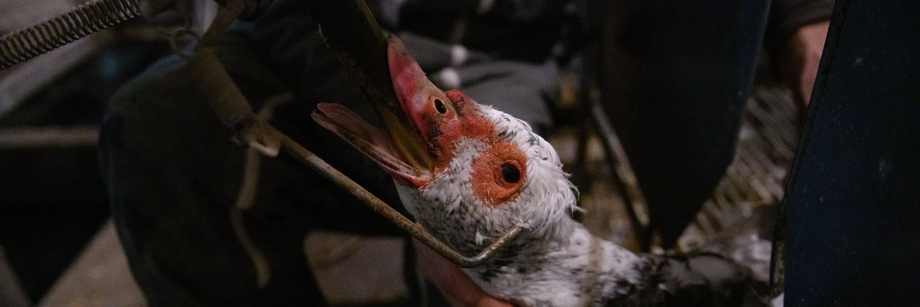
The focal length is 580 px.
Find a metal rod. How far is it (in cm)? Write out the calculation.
Pixel: (390, 211)
Endpoints: (281, 148), (488, 259)
Span in pixels = sqrt((488 - 281)**2 + (259 - 148)**2) = 235 px
Physical span ~ 10.5 cm
Distance = focal length * physical span / span in pixels = 580 * 10.5 / 235 = 25.9 cm
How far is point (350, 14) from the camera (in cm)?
22.9
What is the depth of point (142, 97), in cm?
36.5
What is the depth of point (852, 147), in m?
0.278
